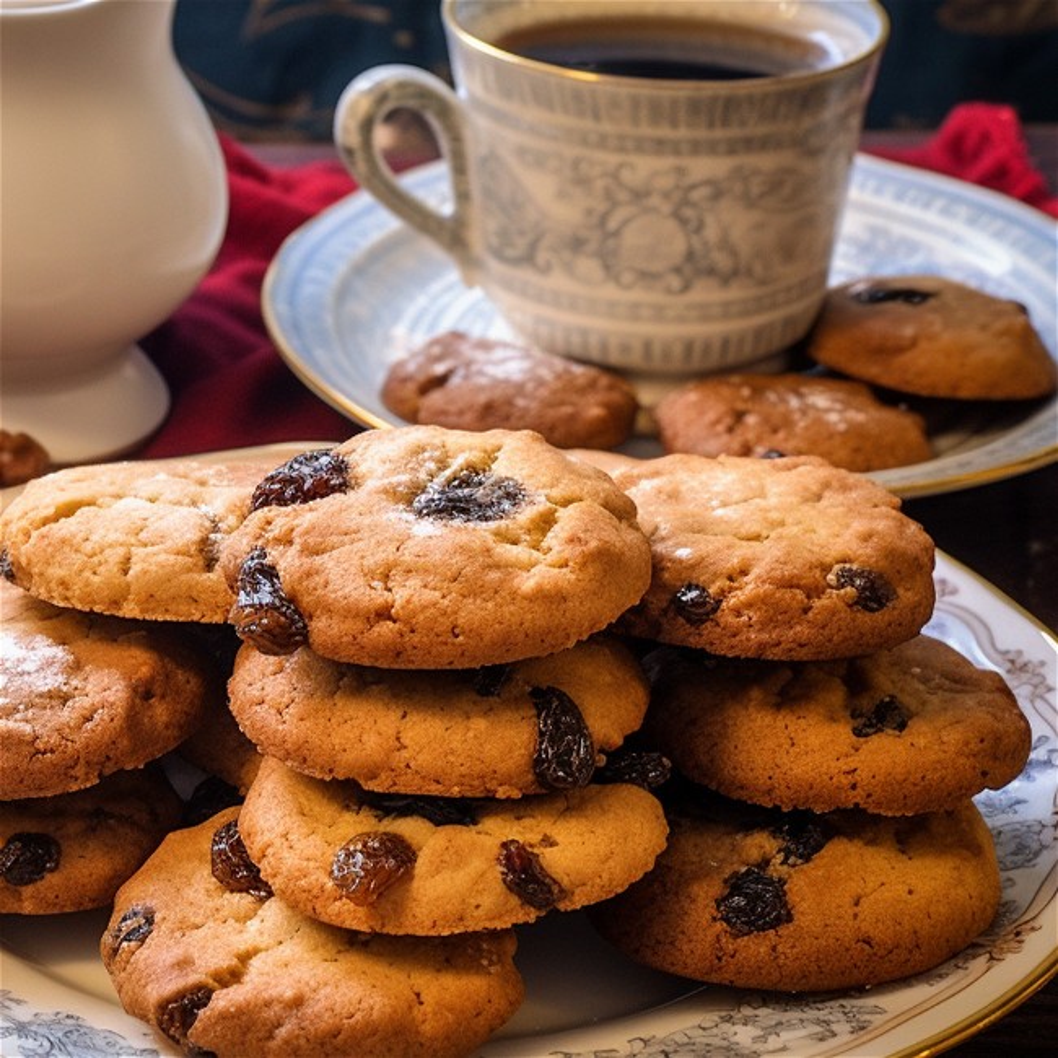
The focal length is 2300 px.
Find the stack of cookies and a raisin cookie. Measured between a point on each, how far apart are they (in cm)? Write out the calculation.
Stack of cookies: pixel (808, 734), depth ≈ 38.0 cm
Raisin cookie: pixel (433, 550), depth ≈ 36.5 cm
Difference across the image ≈ 6.8 cm
Depth difference = 38.0 - 36.5 = 1.5 cm
Total distance = √(difference across the image² + depth difference²) = √(6.8² + 1.5²) = 7.0 cm
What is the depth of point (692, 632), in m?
0.376
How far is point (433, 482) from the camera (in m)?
0.383
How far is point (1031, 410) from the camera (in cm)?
50.7
